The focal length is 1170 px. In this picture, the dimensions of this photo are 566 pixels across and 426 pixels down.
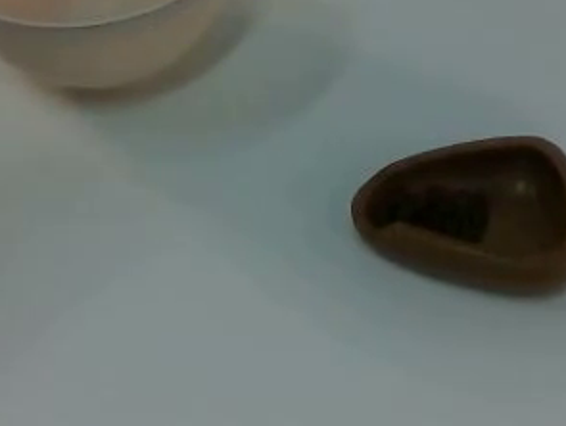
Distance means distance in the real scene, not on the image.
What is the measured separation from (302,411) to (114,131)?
0.177 m

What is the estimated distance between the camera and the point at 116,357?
466 millimetres

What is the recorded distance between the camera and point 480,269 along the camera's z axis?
1.542 ft

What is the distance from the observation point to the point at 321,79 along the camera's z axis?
57.1 centimetres

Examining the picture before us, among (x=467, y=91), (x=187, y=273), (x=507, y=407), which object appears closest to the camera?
(x=507, y=407)

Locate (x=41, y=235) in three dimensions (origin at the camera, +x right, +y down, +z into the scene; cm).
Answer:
(-10.7, 1.0, 51.0)

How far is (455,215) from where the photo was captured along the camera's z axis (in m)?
0.501

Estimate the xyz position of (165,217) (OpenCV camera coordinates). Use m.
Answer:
(-0.052, 0.002, 0.515)

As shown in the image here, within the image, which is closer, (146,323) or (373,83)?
(146,323)

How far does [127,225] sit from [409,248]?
12.5 centimetres

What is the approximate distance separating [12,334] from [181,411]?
8.1cm

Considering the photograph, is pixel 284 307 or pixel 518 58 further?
pixel 518 58

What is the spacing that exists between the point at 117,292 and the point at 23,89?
0.461 feet

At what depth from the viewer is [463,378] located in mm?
456

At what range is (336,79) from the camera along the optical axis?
570 millimetres

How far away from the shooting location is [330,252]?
49.9cm

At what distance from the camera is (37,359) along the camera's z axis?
46.6cm

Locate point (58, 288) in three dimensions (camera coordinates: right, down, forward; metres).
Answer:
(-0.095, 0.032, 0.490)

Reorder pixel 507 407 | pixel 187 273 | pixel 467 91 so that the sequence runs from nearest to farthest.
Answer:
pixel 507 407, pixel 187 273, pixel 467 91

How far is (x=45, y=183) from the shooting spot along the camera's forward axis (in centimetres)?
53.1

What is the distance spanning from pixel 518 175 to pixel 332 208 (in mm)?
80

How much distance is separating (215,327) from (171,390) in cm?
3.4

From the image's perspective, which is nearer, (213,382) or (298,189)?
(213,382)
